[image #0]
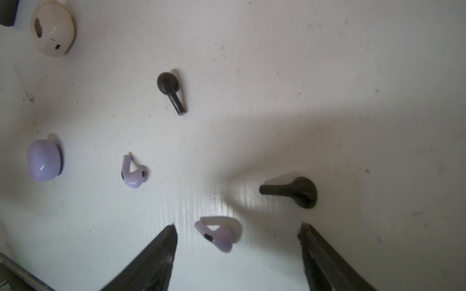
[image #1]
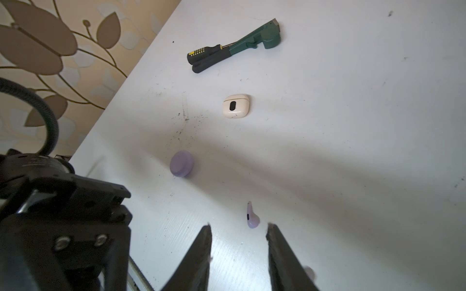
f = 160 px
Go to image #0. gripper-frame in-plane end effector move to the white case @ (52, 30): Left by 7.5 in and up by 4.2 in.
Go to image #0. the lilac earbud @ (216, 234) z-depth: 4.3 in.
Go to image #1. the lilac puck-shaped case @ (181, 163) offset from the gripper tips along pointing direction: 7.7 in.
